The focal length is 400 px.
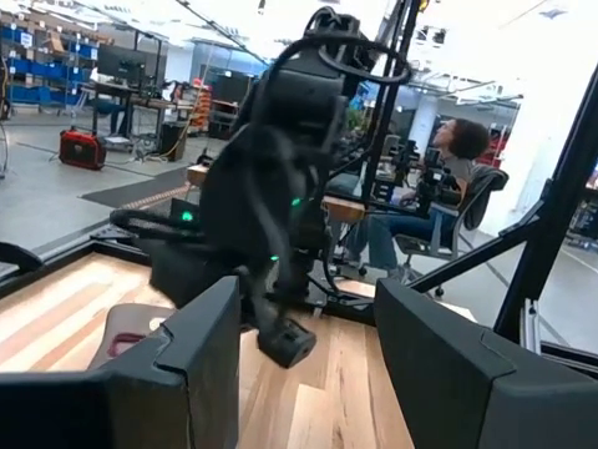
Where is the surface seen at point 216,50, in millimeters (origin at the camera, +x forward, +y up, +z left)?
(5283, 2295, 1102)

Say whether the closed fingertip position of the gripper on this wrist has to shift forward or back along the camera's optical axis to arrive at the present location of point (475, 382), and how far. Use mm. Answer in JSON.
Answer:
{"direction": "back", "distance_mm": 46}

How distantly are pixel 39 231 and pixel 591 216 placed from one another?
5.701 m

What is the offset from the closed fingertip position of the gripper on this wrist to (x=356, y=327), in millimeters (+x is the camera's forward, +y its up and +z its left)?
(557, -149, -89)

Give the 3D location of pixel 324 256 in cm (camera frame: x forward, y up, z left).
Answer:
(68.0, -5.3, -4.1)

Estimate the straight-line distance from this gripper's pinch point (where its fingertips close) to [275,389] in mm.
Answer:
406

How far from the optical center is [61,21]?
4866mm

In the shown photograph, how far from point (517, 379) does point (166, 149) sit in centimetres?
575.5

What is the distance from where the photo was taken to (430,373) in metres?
0.077

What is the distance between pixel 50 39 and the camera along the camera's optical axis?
4908mm

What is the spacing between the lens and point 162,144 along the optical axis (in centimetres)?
536.1

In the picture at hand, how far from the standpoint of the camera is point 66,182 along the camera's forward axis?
3828 millimetres

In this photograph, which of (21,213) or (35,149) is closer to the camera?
(21,213)

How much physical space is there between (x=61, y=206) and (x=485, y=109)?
4620 millimetres

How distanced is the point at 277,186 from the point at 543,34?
5159 mm

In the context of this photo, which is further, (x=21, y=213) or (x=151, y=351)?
(x=21, y=213)

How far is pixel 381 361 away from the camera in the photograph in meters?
0.586

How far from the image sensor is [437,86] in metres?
4.866

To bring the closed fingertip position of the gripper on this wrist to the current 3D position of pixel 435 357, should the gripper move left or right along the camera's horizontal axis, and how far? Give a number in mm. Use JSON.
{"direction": "right", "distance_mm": 20}

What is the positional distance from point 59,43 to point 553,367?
6.246 m

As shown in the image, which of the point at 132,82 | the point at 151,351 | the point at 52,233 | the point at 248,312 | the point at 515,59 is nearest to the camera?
the point at 151,351

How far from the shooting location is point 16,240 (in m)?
2.477

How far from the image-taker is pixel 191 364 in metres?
0.062

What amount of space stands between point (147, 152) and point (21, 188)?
212.7 centimetres

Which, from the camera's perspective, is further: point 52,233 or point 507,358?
point 52,233

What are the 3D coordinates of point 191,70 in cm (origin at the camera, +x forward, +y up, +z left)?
(539.6, 208.1, 146.5)

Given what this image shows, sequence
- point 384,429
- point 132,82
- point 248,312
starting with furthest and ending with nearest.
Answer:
point 132,82 > point 384,429 > point 248,312
